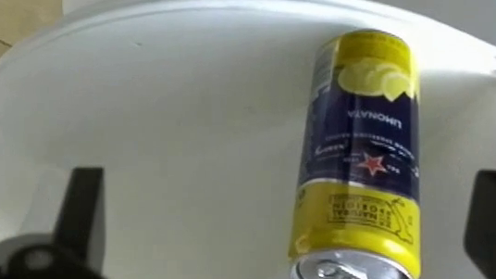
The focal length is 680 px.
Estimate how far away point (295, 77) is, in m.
0.420
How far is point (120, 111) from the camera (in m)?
0.484
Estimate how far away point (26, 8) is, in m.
1.355
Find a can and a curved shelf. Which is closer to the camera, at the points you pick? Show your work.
Can: pixel (359, 165), depth ≈ 31.0 cm
Curved shelf: pixel (154, 127), depth ≈ 48.7 cm
Comparison: 31.0 < 48.7
Answer: can
